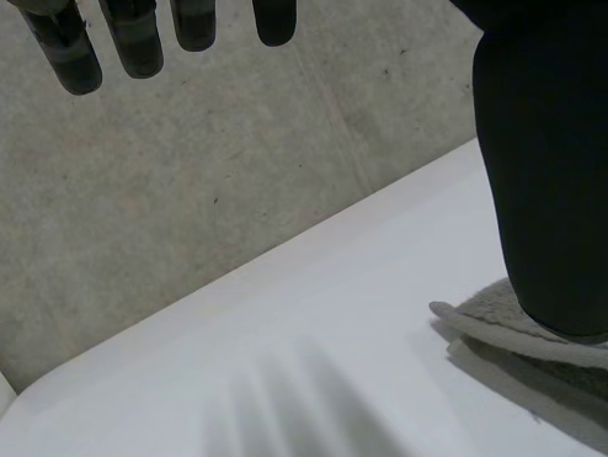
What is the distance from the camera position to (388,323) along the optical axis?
330mm

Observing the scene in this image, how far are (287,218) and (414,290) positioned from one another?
368mm

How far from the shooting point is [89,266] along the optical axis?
64.6 cm

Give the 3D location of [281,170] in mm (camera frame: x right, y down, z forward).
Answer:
(-33, -83, 694)

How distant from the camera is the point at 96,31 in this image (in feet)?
2.003

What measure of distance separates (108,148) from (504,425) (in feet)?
1.904

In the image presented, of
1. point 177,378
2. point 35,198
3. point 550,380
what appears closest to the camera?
point 550,380

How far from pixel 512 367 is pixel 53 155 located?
0.595 meters

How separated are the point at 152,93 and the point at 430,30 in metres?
0.416

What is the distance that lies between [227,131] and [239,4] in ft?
0.562

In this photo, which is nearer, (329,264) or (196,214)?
(329,264)

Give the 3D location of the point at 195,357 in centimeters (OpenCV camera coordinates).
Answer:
(-9.9, 11.8, 43.7)

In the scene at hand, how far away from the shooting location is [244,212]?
27.10 inches

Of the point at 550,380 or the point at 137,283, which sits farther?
the point at 137,283

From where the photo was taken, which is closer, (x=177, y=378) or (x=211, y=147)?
(x=177, y=378)

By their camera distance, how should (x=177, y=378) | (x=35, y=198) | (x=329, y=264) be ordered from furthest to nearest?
1. (x=35, y=198)
2. (x=329, y=264)
3. (x=177, y=378)

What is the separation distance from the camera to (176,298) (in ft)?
2.230

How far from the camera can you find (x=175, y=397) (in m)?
0.378

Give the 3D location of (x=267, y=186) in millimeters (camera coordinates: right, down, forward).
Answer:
(-52, -60, 692)

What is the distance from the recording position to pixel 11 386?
0.634 meters

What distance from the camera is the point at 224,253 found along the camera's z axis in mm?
689

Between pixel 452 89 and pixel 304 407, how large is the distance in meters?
0.603

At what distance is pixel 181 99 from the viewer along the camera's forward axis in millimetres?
648
